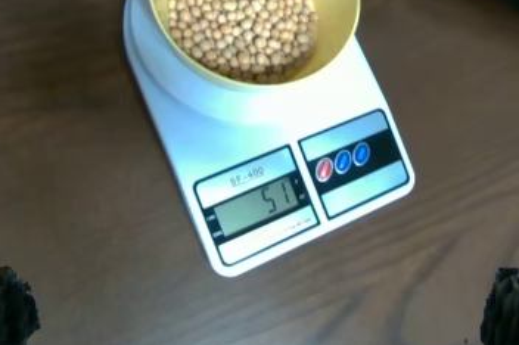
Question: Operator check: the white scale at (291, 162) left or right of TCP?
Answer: Right, that's it.

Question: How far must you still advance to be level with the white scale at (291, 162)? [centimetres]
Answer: The white scale at (291, 162) is 19.7cm ahead.

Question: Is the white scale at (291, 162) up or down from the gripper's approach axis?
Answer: You'd move down.

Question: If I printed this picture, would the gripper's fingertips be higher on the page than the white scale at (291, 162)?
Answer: No.

